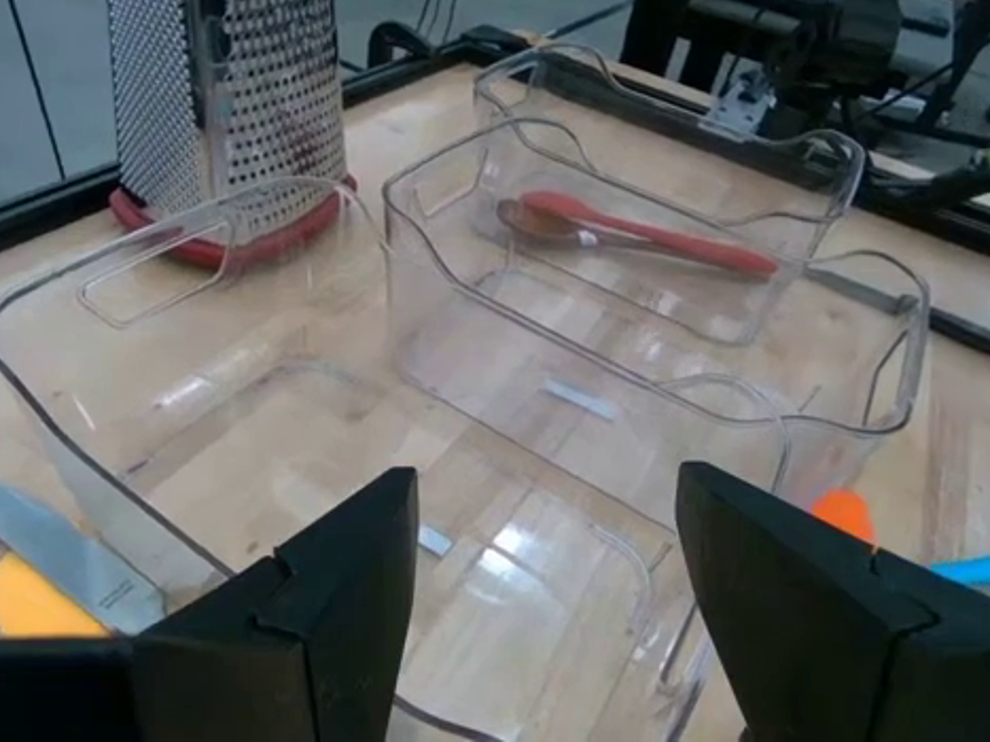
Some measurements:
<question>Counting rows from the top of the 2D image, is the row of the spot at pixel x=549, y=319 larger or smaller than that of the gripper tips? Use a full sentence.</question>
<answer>The row number is smaller for the spot at pixel x=549, y=319.</answer>
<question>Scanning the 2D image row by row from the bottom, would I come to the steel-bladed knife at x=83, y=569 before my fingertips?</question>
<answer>Yes.</answer>
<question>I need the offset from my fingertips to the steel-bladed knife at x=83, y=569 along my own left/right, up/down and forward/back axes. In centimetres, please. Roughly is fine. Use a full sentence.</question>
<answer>For the tool tip to get to the steel-bladed knife at x=83, y=569, move it 17 cm left, 12 cm down and 14 cm forward.</answer>
